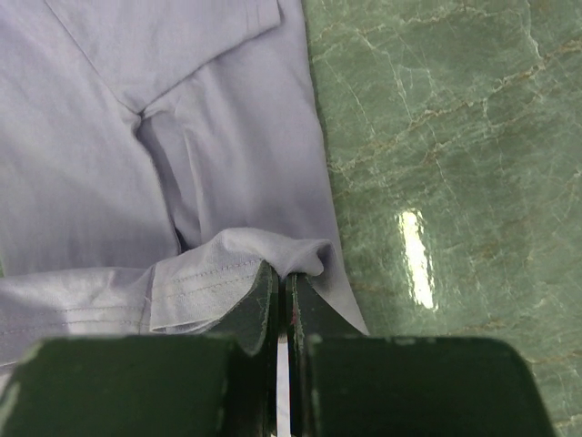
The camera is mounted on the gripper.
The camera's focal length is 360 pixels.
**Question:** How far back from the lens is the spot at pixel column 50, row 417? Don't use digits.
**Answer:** three centimetres

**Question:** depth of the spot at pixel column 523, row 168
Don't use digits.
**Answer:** nineteen centimetres

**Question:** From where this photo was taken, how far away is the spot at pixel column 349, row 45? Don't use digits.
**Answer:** twenty centimetres

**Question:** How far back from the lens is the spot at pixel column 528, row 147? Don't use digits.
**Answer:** nineteen centimetres

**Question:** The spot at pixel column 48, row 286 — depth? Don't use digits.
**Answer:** nineteen centimetres

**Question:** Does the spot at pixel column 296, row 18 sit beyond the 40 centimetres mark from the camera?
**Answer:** no

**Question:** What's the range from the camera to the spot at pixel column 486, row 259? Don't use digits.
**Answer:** twenty centimetres

